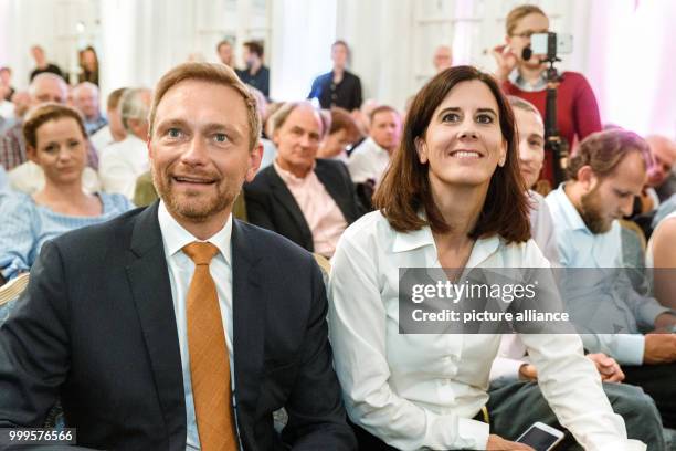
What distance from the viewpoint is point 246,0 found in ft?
27.0

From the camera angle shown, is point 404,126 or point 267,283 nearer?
point 267,283

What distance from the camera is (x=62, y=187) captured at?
292cm

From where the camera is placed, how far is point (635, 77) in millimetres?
6117

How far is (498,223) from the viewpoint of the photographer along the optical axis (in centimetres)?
174

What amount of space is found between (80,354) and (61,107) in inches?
73.5

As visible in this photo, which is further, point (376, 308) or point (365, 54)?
point (365, 54)

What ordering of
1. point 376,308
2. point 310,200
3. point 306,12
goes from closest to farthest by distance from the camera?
point 376,308 → point 310,200 → point 306,12

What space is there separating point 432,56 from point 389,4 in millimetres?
669

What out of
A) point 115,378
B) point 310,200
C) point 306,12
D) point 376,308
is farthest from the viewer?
point 306,12

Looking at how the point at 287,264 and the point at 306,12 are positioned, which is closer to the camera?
the point at 287,264

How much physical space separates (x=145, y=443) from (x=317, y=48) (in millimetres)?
6788

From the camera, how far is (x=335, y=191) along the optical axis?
12.1ft

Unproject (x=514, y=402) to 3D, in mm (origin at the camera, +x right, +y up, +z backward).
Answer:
(402, -404, -1805)

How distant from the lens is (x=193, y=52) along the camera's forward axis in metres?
8.23

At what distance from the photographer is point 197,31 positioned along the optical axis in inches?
327

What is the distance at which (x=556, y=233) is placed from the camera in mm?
2492

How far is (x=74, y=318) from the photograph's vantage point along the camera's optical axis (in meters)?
1.33

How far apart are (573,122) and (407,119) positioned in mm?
2350

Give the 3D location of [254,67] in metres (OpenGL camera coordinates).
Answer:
(-0.81, 1.54, -7.72)

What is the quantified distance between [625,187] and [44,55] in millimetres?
7744

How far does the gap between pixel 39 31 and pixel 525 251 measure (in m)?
8.52

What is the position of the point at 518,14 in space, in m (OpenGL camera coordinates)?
(0.88, 1.03, -3.86)
